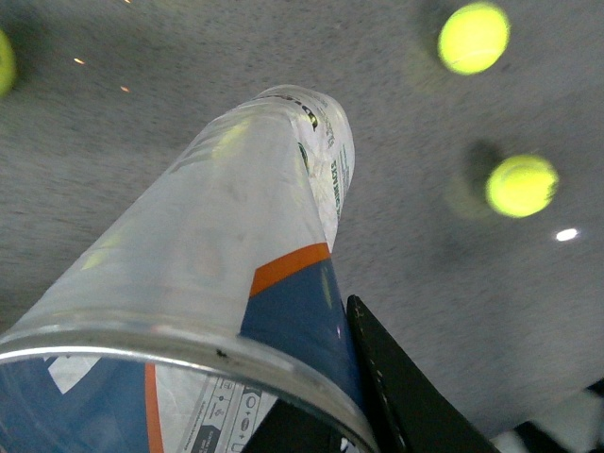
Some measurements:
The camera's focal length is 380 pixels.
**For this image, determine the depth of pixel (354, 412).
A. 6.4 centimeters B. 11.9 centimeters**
A. 6.4 centimeters

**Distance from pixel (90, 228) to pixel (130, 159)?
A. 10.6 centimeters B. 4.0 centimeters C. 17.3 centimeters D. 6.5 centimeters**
D. 6.5 centimeters

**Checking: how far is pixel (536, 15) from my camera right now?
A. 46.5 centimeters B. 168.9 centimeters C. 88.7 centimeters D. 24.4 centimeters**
A. 46.5 centimeters

